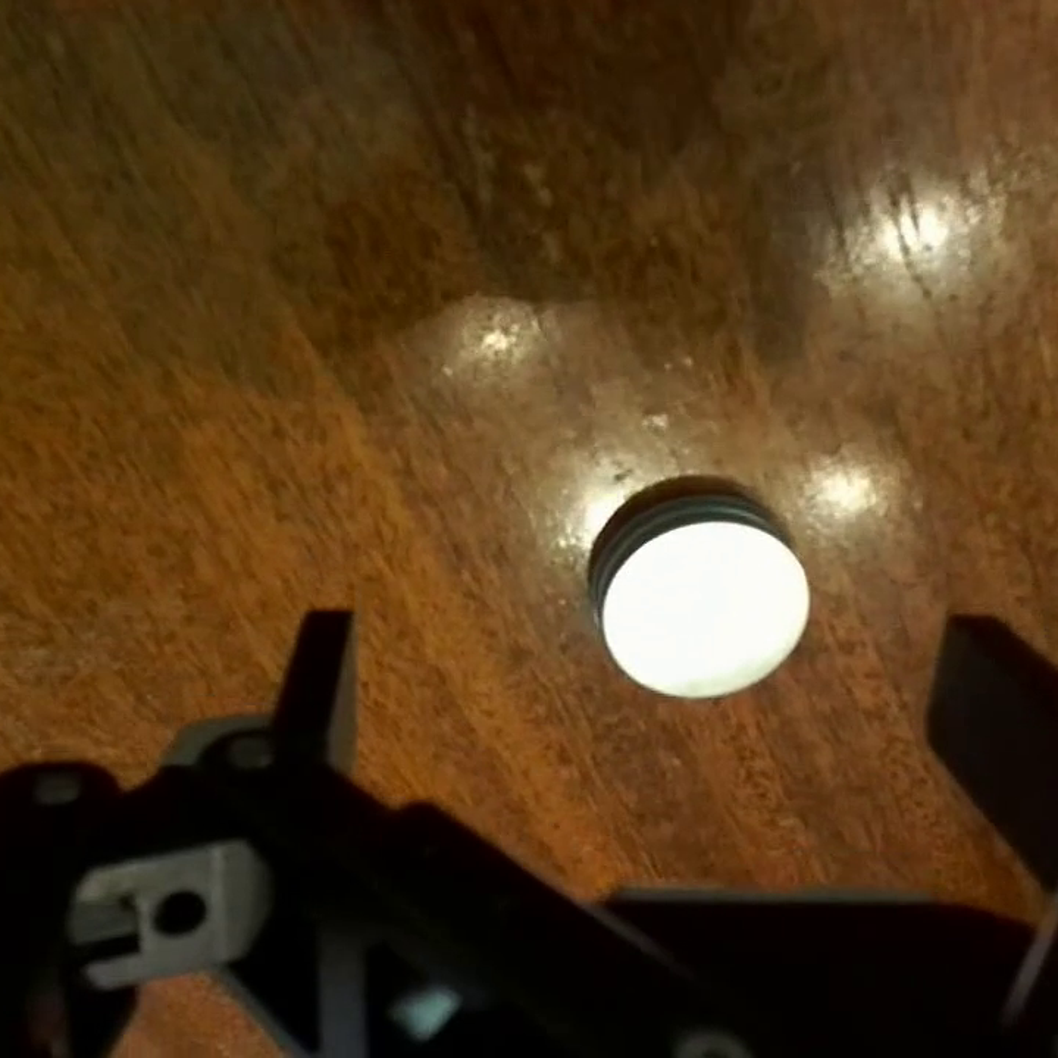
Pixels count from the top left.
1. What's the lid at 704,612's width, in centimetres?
4.1 cm
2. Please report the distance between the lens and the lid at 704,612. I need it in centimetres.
21.6 cm
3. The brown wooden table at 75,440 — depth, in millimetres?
211 mm
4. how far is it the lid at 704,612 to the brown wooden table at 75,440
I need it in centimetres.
12.9 cm
